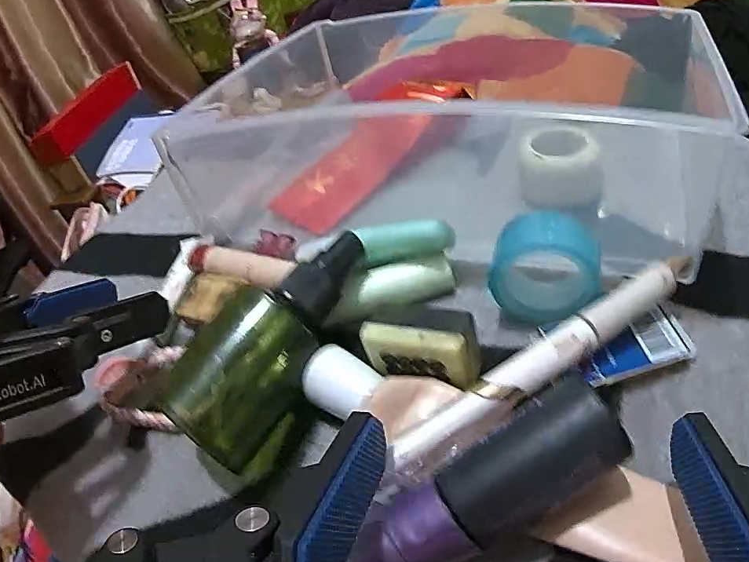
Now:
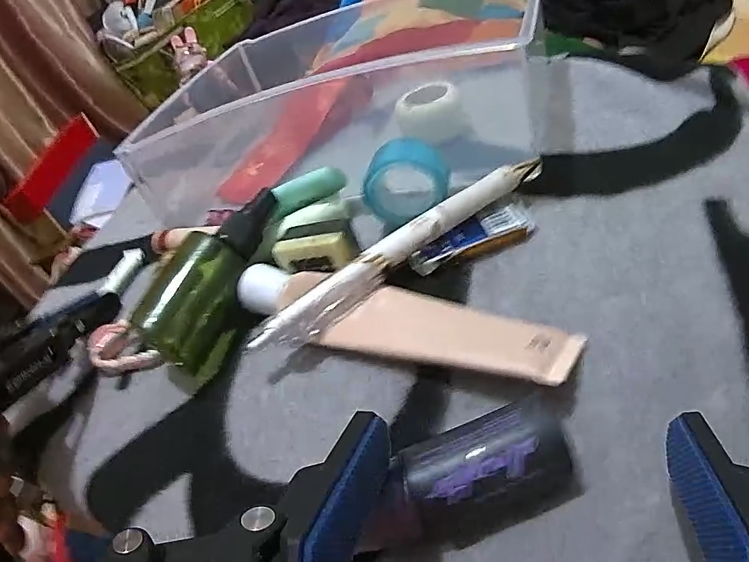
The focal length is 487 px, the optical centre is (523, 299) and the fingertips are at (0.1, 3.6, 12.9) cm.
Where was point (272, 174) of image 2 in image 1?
[347, 198]
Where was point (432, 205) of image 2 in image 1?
[578, 307]
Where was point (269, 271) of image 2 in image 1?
[352, 365]
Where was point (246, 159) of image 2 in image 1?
[312, 167]
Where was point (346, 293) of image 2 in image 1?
[472, 432]
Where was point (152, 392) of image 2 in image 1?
[176, 468]
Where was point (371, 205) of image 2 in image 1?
[494, 287]
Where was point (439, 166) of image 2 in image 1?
[591, 256]
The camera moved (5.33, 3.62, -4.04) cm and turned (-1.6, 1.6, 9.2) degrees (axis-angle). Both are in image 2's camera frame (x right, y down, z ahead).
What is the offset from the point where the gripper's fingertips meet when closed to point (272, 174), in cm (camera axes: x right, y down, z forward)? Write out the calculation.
Same point in image 1: (347, 198)
Lens distortion: too large to triangulate
Estimated depth ≈ 23.1 cm
Right of the camera ≈ -13.5 cm
Down from the camera ≈ -6.7 cm
Offset = (right, down, depth) - fingertips = (-13.5, -6.7, 23.1) - (0.1, 3.6, 12.9) = (-13.6, -10.3, 10.2) cm
Is that point where the fingertips would close? no
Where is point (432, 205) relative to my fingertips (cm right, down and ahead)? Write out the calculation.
Same point in image 1: (578, 307)
Lens distortion: small
Corrected for the turn = (578, 307) rotated by (1.6, -1.6, -9.2) degrees = (564, 286)
Shift in x = 564 - 432 = 132 px
Pixels from centre = 564 - 523 = 41 px
Depth = (focal length × move right - pixels from centre × move ahead) / shift = (487 × 5.33 - 41 × (-4.04)) / 132 = (2595.71 - (-165.64)) / 132 = 2761.35 / 132 = 20.9 cm
Right of the camera ≈ -4.0 cm
Down from the camera ≈ -4.2 cm
Offset = (right, down, depth) - fingertips = (-4.0, -4.2, 20.9) - (0.1, 3.6, 12.9) = (-4.1, -7.8, 8.0) cm
Is that point where the fingertips would close? no
